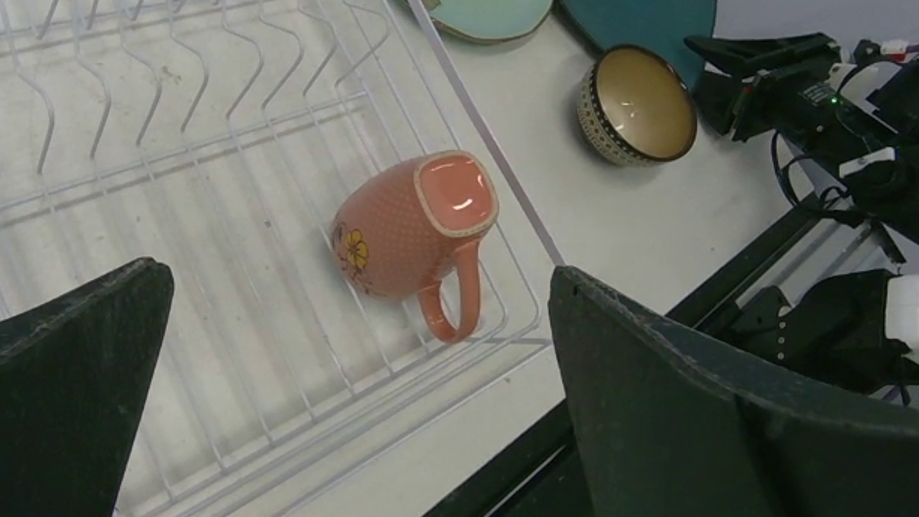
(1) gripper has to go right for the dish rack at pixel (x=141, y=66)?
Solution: no
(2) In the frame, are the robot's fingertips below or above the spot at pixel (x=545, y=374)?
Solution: In the frame, the robot's fingertips are above the spot at pixel (x=545, y=374).
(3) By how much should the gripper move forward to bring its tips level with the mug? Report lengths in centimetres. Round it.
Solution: The mug is 14 cm ahead.
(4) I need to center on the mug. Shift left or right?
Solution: The answer is right.
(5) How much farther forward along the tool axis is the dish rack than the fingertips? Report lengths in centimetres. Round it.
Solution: The dish rack is 28 cm ahead.
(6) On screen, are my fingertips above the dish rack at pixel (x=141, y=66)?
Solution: No.
